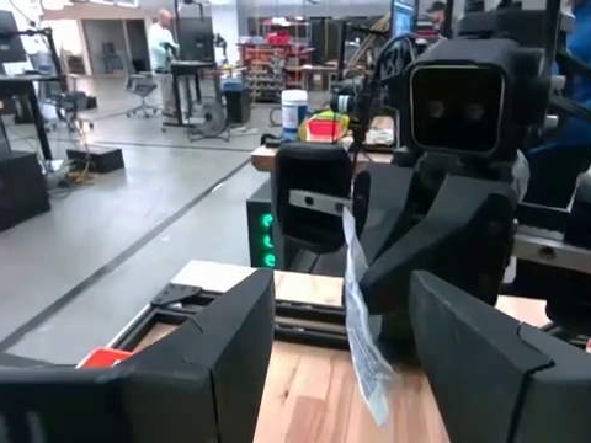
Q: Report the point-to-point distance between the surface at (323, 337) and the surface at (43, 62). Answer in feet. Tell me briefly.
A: I'd say 13.9ft.
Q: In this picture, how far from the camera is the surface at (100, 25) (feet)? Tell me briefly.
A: It's 18.6ft away.
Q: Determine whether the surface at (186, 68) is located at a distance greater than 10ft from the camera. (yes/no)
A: yes
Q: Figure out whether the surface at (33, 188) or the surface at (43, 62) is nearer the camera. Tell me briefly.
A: It looks like the surface at (33, 188) is nearer.
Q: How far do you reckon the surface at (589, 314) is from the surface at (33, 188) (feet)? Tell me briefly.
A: It's about 11.9ft.
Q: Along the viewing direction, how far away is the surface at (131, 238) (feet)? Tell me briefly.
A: Roughly 9.1ft.
